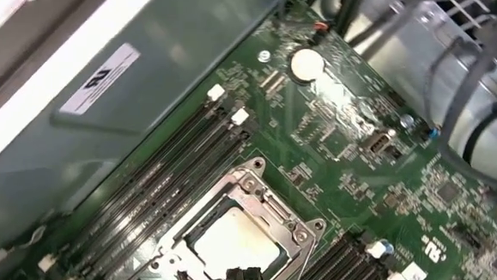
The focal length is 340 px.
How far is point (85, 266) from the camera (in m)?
0.22
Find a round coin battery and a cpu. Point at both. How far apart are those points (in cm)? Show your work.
Round coin battery: pixel (306, 64), depth ≈ 21.5 cm
Cpu: pixel (237, 244), depth ≈ 21.3 cm
Difference across the image ≈ 12.1 cm
Depth difference = 21.5 − 21.3 = 0.2 cm
Distance = √(difference across the image² + depth difference²) = √(12.1² + 0.2²) = 12.1 cm
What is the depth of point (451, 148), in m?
0.23
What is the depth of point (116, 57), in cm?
10.7
